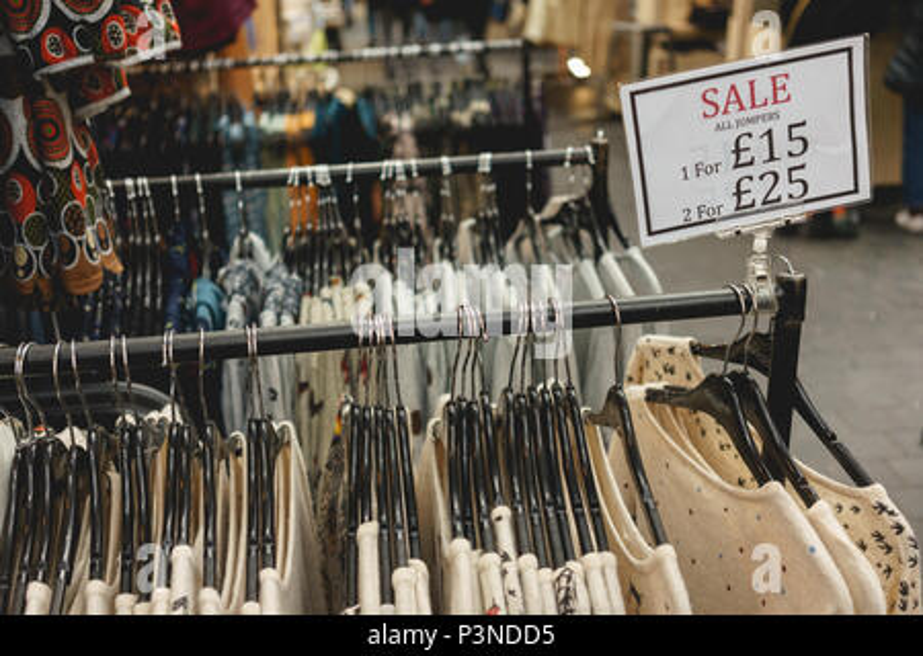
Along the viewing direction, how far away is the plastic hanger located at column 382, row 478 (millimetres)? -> about 1188 millimetres
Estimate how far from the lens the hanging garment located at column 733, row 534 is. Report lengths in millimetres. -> about 1155 millimetres
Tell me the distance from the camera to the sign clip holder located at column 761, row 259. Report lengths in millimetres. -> about 1258 millimetres
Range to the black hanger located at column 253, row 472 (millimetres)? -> about 1175 millimetres
